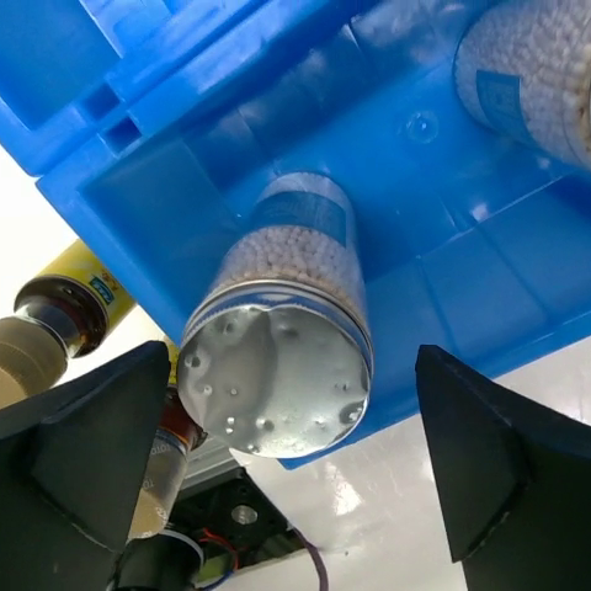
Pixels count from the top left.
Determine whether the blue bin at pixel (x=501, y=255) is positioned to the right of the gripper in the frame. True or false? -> true
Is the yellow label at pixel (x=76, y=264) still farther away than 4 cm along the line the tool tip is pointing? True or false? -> true
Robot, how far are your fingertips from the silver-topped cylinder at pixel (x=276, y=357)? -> approx 0.6 in
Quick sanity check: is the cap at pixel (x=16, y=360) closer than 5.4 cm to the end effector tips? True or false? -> false
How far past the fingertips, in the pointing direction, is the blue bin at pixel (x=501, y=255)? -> 3.3 in along the approach axis.
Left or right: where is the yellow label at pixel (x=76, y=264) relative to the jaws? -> Left.
